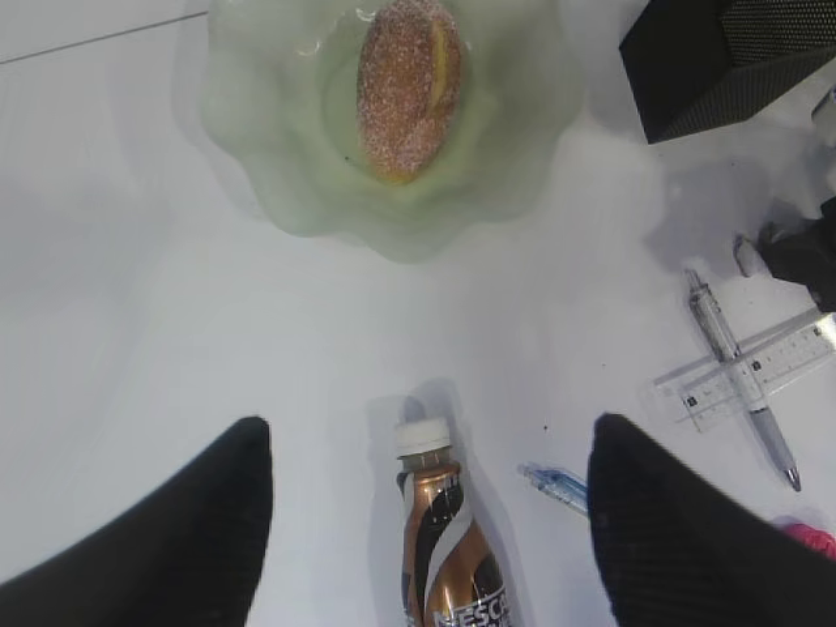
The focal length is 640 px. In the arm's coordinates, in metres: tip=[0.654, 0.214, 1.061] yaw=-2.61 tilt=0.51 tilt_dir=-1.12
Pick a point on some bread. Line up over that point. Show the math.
Bread: at (410, 58)
Spot straight below the gripper: (401, 403)
Gap right in the image ≈ 0.001 m
Gap up in the image ≈ 0.193 m
Image right, in the arm's axes = (cos(yaw), sin(yaw)) = (cos(-2.61), sin(-2.61)) = (-0.862, -0.507)
Image up, in the arm's axes = (-sin(yaw), cos(yaw)) = (0.507, -0.862)
Move = gap right × image right + gap up × image up = 0.001 × (-0.862, -0.507) + 0.193 × (0.507, -0.862) = (0.097, -0.167) m
New position = tip + move = (0.654, 0.214) + (0.097, -0.167) = (0.751, 0.047) m
Distance to move = √(0.097² + (-0.167)²) = 0.193 m
Lined up before moving (within 0.02 m)? 0.193 ≥ 0.02, so no
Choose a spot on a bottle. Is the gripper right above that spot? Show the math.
Bottle: at (451, 584)
Spot straight below the gripper: (401, 403)
Gap right in the image ≈ 0.027 m
Gap up in the image ≈ -0.090 m
Image right, in the arm's axes = (cos(yaw), sin(yaw)) = (cos(-2.61), sin(-2.61)) = (-0.862, -0.507)
Image up, in the arm's axes = (-sin(yaw), cos(yaw)) = (0.507, -0.862)
Move = gap right × image right + gap up × image up = 0.027 × (-0.862, -0.507) + (-0.090) × (0.507, -0.862) = (-0.069, 0.064) m
New position = tip + move = (0.654, 0.214) + (-0.069, 0.064) = (0.585, 0.278) m
Distance to move = √((-0.069)² + 0.064²) = 0.094 m
Lined up (within 0.02 m)? 0.094 ≥ 0.02, so no
